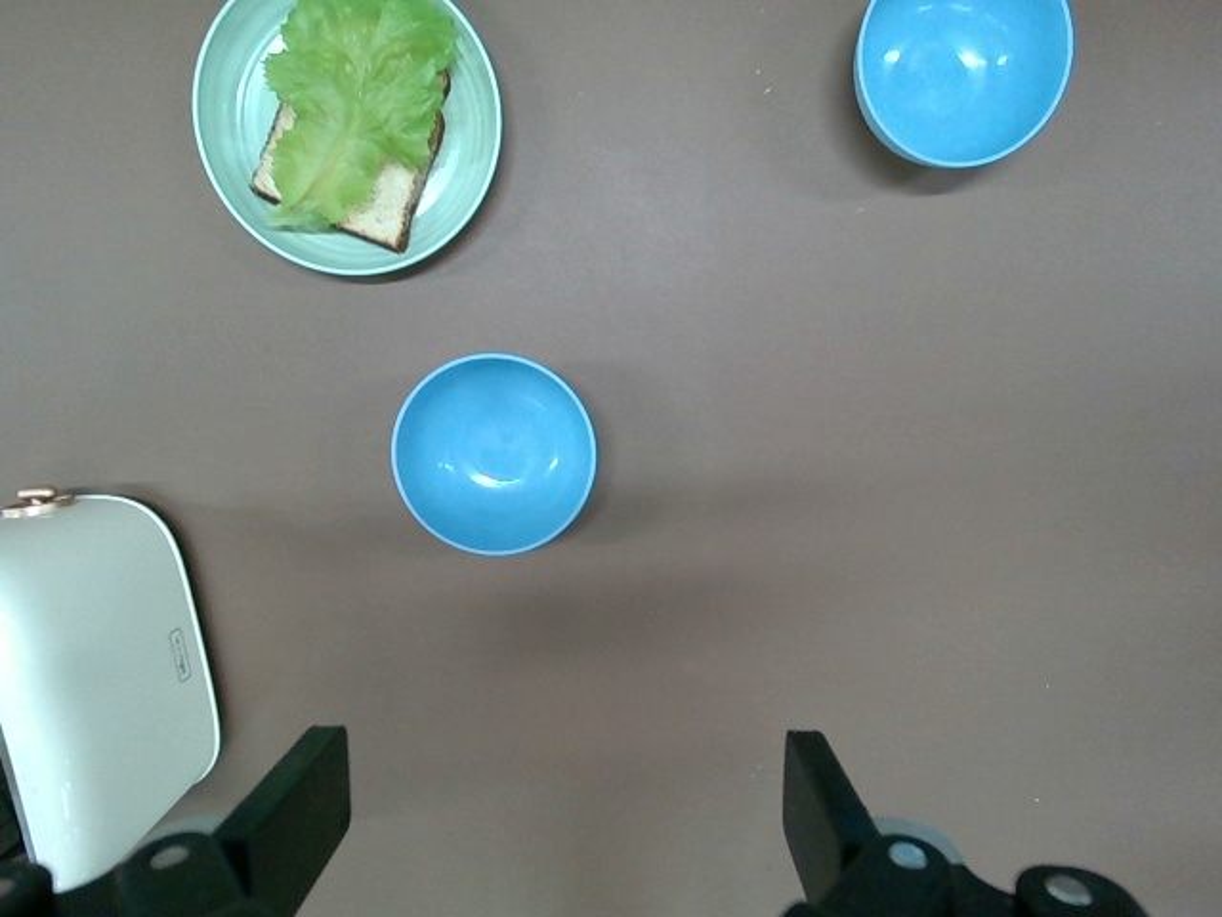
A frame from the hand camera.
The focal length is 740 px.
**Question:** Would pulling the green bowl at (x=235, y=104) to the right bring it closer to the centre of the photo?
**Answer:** yes

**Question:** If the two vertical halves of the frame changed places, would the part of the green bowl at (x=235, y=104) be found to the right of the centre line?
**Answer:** yes

